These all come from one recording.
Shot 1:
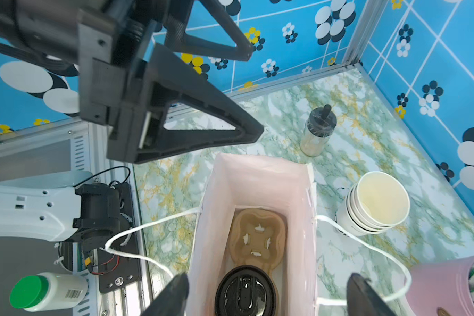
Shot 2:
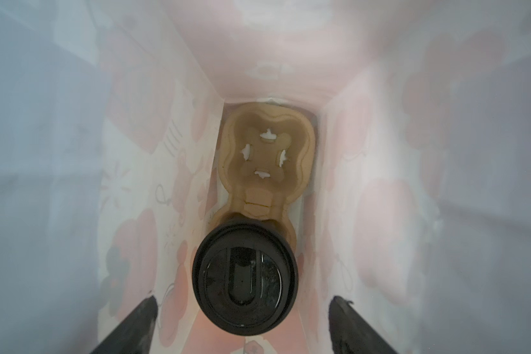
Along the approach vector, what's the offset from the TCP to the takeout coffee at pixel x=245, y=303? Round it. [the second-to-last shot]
0.14 metres more.
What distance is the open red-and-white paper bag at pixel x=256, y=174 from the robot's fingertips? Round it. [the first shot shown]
0.24 metres in a straight line.
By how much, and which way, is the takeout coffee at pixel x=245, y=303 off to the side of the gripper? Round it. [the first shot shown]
0.03 metres to the left, approximately.
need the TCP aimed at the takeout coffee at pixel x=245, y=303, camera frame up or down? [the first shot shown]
Down in the wrist-cam view.
